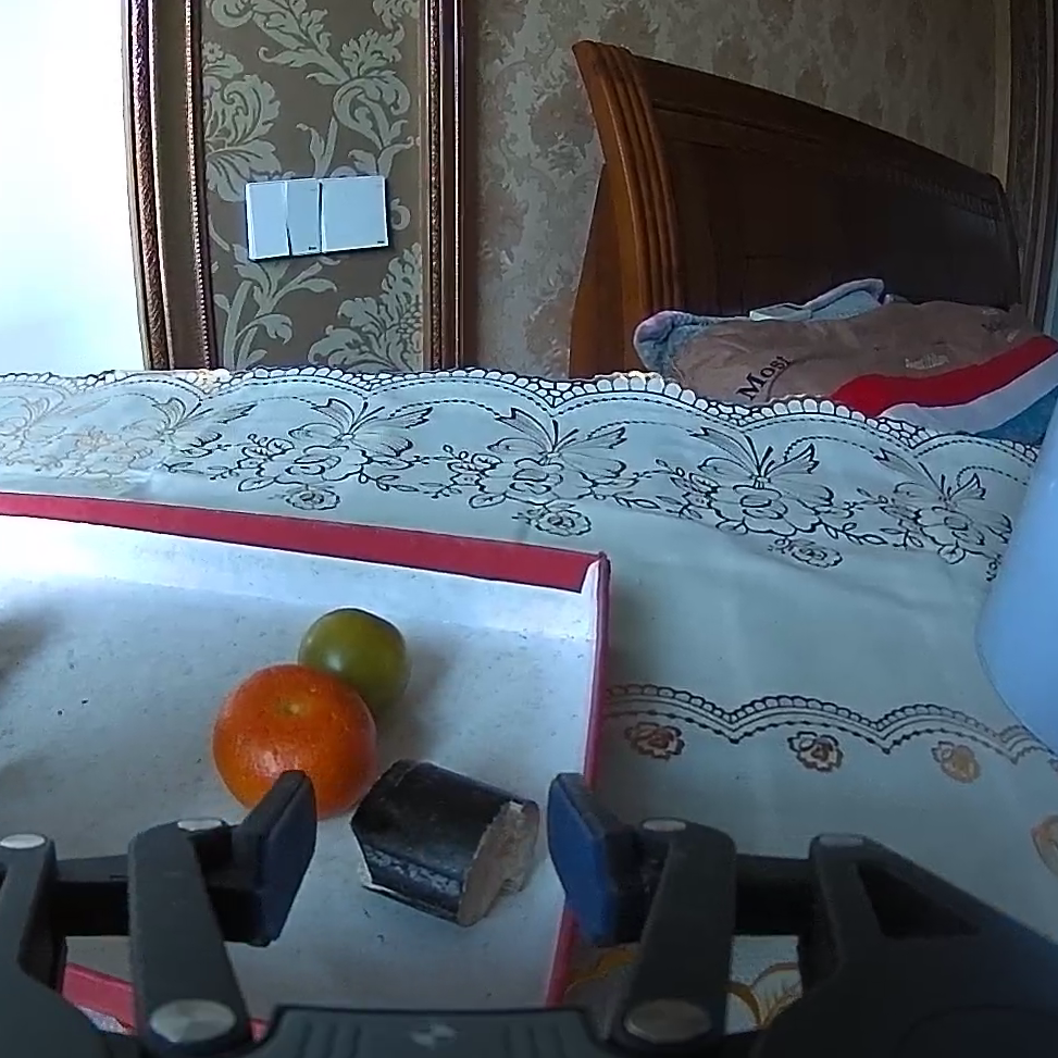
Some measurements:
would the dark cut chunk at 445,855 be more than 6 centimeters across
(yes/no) no
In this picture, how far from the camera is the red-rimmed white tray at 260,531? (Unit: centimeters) 30.0 centimeters
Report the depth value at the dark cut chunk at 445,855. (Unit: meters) 0.169 meters
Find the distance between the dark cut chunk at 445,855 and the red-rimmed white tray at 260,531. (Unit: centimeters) 16.7 centimeters
